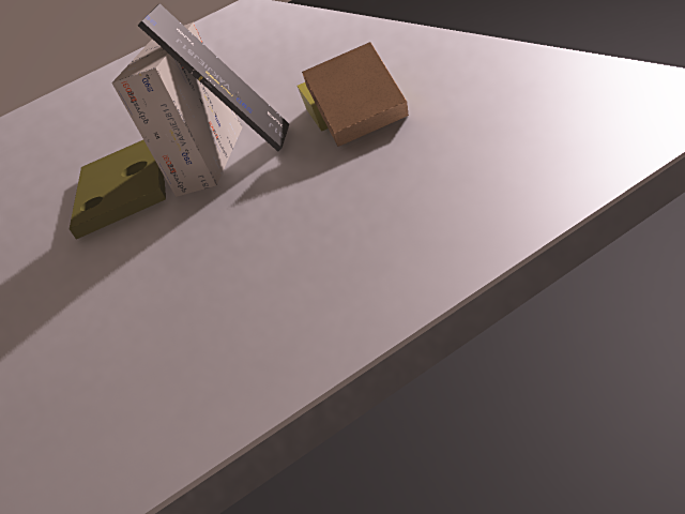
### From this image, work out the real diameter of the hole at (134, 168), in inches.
1

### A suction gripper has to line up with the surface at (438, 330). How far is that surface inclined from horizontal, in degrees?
89

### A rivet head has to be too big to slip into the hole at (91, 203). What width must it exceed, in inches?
1

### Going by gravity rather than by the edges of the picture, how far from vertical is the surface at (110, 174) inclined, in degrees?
90

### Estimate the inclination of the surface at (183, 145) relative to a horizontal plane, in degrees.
90

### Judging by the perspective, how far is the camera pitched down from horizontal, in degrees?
33

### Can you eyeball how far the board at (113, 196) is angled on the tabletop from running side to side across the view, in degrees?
74

